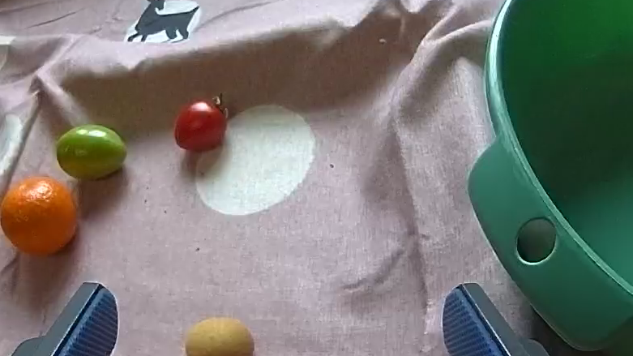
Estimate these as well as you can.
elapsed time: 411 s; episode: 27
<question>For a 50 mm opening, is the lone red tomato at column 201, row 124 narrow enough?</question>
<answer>Yes</answer>
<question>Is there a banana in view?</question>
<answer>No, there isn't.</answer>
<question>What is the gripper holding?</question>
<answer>The gripper isn't holding anything; its jaws are open.</answer>
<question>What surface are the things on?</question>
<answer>They are on a pinkish cloth with pale round patches.</answer>
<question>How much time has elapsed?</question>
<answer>411 seconds have elapsed.</answer>
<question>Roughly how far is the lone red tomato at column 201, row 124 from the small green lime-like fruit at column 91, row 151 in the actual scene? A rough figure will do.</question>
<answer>About 69 mm</answer>
